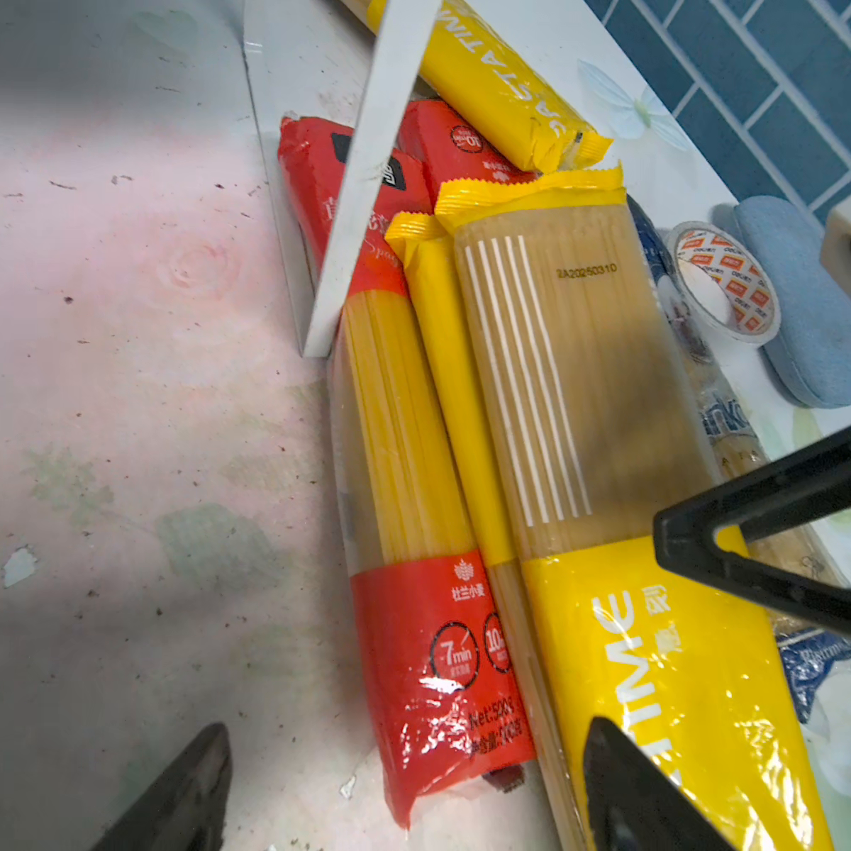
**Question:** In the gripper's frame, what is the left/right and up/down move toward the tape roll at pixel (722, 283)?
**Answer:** 22.7 cm right and 3.6 cm up.

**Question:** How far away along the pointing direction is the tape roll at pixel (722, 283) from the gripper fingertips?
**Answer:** 29.5 cm.

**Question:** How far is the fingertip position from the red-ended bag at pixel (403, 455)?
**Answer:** 10.4 cm.

